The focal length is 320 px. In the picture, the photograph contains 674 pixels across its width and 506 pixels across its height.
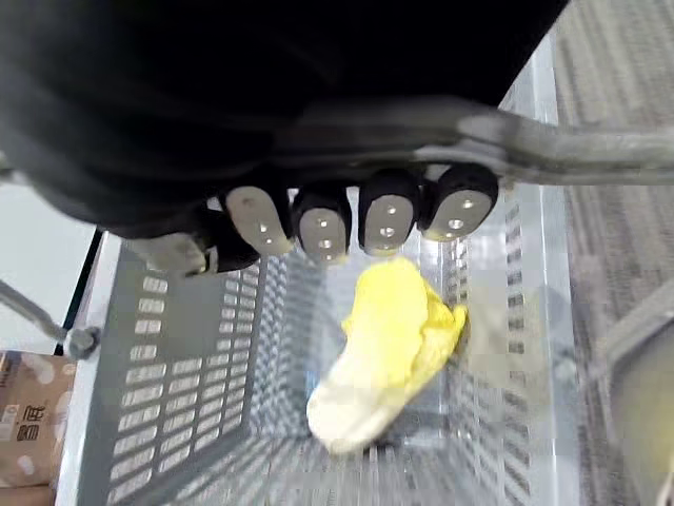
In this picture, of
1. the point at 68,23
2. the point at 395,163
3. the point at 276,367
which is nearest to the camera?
the point at 68,23

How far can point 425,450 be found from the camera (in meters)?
0.28

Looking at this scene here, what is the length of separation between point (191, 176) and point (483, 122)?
6.1 centimetres

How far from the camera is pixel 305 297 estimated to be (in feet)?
1.21

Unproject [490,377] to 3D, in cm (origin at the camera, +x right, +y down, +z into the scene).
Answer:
(10.0, 6.9, 19.7)

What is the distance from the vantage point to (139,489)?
0.651 feet

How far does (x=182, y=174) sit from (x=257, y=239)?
3.6 centimetres

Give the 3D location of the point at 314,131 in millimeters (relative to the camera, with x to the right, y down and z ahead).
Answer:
(-3, -28, 68)

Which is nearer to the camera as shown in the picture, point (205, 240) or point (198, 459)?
point (205, 240)

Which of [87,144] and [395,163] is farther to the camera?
[395,163]

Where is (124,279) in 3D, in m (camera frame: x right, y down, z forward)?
(-0.120, 0.009, 0.188)

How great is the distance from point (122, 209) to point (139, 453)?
206 mm

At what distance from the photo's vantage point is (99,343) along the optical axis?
0.17 m

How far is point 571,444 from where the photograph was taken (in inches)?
5.09

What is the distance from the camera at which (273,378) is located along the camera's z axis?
0.35 metres

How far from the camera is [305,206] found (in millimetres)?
82

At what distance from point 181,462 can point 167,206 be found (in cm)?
24.5

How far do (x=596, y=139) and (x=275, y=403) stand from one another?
34.1 cm

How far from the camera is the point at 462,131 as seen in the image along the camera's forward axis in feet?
0.22

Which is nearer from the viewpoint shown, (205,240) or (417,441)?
(205,240)

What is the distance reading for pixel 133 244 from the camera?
0.09 meters

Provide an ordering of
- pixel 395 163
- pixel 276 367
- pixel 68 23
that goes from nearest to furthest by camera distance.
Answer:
pixel 68 23 → pixel 395 163 → pixel 276 367
